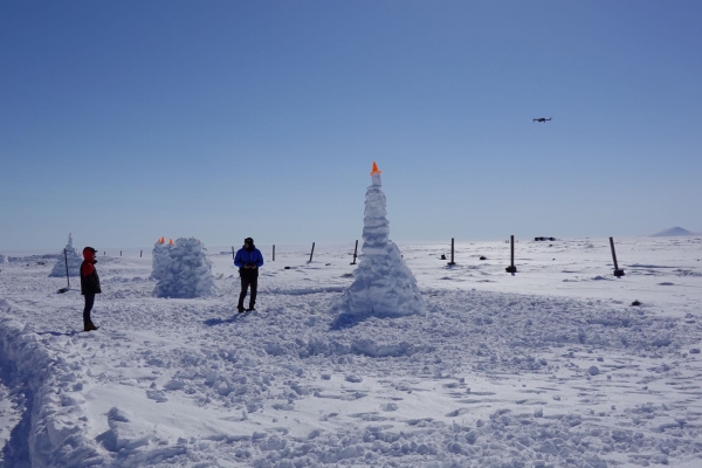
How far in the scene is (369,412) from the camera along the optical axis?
5543 millimetres

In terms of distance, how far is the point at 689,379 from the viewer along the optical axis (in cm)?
674

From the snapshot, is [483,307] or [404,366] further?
[483,307]

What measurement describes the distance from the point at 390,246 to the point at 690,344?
7.01 metres

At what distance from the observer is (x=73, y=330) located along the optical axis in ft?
34.5

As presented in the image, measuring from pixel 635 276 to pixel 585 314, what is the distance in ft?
38.0

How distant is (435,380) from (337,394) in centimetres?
160

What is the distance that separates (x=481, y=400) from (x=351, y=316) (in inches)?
245

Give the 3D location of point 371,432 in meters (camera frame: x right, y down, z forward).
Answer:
(0.21, 2.07, 4.88)

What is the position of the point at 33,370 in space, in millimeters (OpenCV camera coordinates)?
(-5094, 2186, 7496)

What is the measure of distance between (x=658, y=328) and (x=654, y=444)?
670 centimetres

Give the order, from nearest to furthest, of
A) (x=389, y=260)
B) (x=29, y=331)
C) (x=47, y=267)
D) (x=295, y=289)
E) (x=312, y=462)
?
(x=312, y=462), (x=29, y=331), (x=389, y=260), (x=295, y=289), (x=47, y=267)

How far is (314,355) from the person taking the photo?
8727 millimetres

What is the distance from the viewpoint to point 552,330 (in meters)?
10.0

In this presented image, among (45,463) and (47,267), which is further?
(47,267)

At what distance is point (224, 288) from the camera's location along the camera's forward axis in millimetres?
19891

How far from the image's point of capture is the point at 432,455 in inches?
171

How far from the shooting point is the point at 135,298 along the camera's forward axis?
1650cm

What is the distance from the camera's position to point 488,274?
24.3 m

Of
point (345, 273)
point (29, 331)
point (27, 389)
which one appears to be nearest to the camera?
point (27, 389)

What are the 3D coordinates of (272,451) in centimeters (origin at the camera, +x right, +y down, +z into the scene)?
(-76, 208, 448)

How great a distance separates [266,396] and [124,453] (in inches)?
81.8
